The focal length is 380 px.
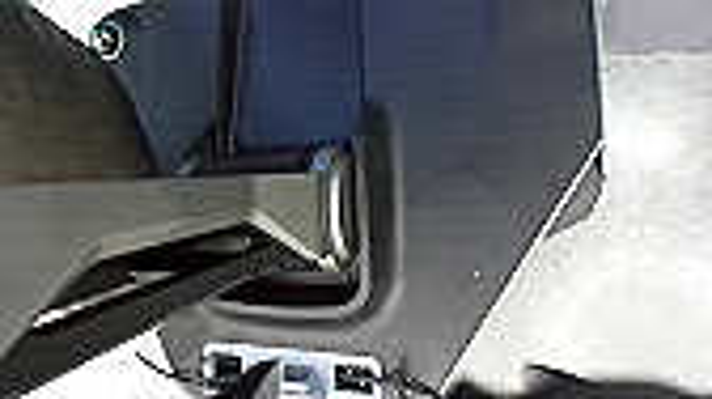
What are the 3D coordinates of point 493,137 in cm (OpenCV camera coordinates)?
(13.6, -6.0, 37.5)

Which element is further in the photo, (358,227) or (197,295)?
(358,227)

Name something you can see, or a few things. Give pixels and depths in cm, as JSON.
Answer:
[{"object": "white panel", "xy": [303, 371], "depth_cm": 41.4}]

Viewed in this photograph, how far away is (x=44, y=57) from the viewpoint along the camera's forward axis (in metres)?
0.259

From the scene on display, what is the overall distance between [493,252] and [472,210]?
45 millimetres

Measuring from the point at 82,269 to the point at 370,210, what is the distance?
272 mm

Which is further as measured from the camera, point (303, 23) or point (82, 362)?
point (303, 23)

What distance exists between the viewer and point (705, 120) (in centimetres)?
55.8

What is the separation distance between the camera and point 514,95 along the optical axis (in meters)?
0.371

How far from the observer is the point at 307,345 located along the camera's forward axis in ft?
1.396

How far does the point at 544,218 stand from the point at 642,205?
0.354 metres

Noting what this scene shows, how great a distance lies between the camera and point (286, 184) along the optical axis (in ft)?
0.947

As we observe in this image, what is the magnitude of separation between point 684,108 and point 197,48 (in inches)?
27.22

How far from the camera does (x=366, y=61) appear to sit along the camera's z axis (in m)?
0.402

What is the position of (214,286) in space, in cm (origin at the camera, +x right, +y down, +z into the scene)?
(-8.7, 5.4, 23.5)

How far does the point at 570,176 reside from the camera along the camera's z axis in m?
0.357

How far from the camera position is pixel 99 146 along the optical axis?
28.2cm

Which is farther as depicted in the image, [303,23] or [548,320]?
[548,320]
